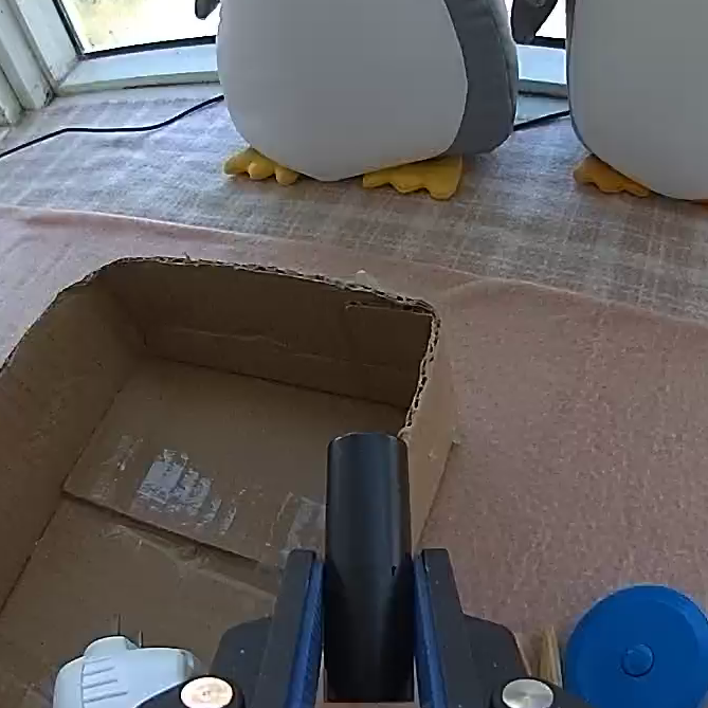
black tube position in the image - (366, 545)
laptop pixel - Not visible
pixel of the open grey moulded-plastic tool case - No open grey moulded-plastic tool case visible
